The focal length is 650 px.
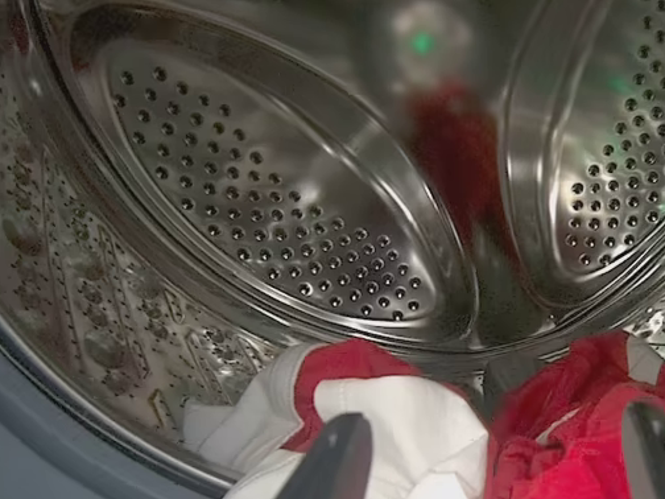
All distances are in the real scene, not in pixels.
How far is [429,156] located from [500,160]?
0.049 meters

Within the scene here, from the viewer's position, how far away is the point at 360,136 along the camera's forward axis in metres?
0.458

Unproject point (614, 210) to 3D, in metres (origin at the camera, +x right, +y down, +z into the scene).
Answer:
(0.204, -0.031, 0.447)

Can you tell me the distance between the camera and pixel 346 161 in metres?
0.466

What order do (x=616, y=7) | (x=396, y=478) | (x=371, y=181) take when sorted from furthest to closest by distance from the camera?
(x=371, y=181) → (x=616, y=7) → (x=396, y=478)

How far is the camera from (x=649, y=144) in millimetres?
423

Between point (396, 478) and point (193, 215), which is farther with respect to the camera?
point (193, 215)

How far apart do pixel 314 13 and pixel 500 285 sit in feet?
0.737

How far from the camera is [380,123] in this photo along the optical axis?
0.451 m

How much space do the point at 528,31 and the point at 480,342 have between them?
233 mm

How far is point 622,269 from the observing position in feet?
1.528

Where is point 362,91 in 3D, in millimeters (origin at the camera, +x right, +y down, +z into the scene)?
(21, -104, 447)

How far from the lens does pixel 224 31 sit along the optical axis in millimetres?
442

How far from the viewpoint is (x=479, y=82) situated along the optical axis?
0.420 meters

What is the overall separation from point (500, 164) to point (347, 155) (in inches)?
4.15

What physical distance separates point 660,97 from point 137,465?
37.9cm

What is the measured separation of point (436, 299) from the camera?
19.49 inches

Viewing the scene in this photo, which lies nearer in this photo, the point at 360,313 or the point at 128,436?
the point at 128,436

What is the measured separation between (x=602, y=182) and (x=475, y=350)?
0.163 m

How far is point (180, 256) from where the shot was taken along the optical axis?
501 mm

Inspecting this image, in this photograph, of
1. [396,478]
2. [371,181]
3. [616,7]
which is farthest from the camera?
[371,181]

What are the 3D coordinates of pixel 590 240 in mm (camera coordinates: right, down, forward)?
(192, -8, 462)

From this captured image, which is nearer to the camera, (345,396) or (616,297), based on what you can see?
(345,396)
